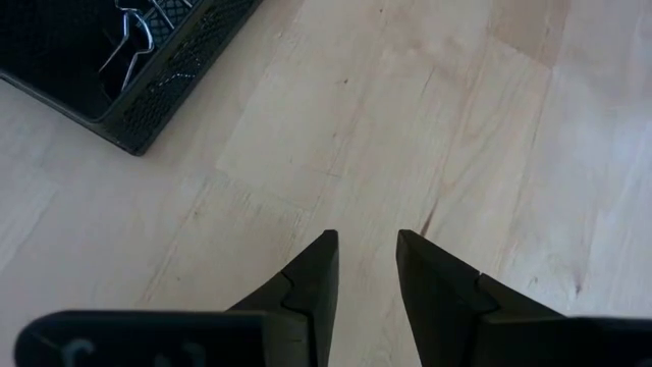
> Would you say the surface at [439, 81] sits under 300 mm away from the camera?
Yes.
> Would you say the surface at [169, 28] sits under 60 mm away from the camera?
No.
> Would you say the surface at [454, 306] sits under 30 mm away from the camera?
No.
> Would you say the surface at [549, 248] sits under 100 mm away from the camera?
No.
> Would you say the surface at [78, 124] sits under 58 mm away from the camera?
No.
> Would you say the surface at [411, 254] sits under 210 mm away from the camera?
Yes.
